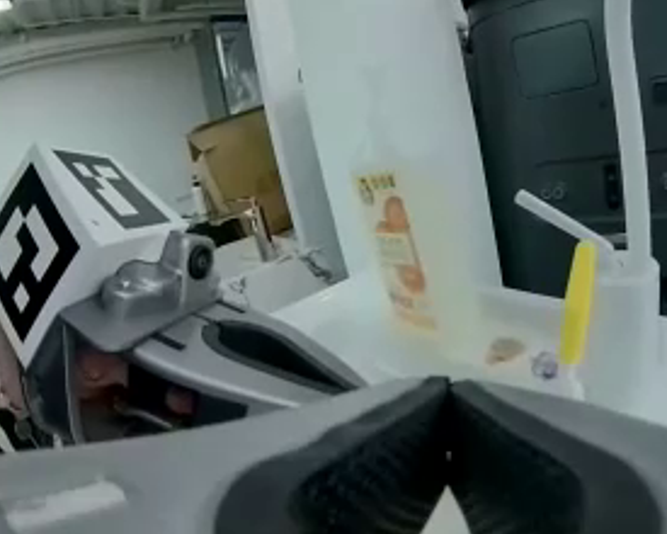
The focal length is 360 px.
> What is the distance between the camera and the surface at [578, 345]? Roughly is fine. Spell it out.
twenty centimetres
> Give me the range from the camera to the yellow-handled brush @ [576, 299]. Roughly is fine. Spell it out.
nineteen centimetres
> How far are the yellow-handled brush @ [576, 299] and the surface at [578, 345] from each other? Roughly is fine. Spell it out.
three centimetres
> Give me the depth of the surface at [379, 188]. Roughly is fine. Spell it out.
thirty-six centimetres
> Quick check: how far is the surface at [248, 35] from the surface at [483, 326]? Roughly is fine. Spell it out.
two hundred thirty-five centimetres
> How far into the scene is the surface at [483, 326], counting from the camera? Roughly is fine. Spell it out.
thirty-nine centimetres
